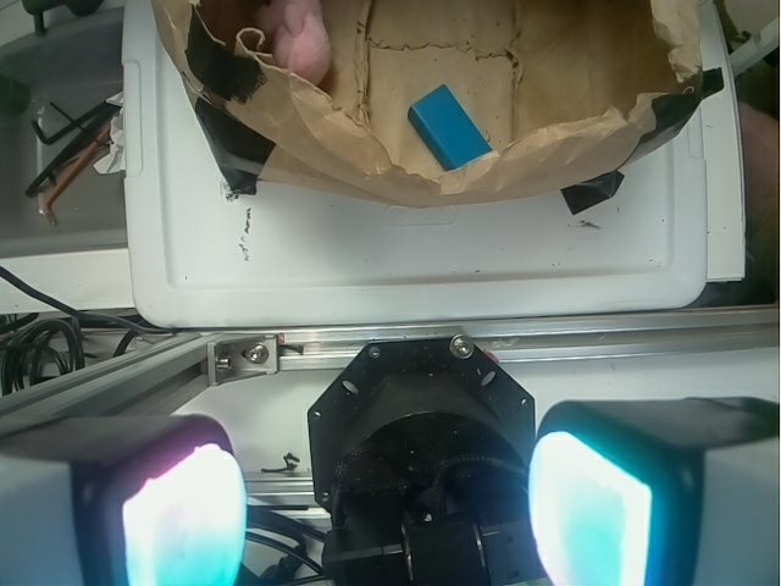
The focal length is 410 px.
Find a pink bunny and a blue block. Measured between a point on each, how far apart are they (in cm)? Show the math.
Pink bunny: at (291, 23), depth ~ 22.9 cm
Blue block: at (437, 116), depth ~ 26.5 cm
Difference in the image plane ~ 10.0 cm
Depth difference = 26.5 - 22.9 = 3.6 cm
Distance = sqrt(difference in the image plane**2 + depth difference**2) = sqrt(10.0**2 + 3.6**2) = 10.6 cm
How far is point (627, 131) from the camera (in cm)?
15.6
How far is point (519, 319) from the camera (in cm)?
27.9
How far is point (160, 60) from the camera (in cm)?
28.2
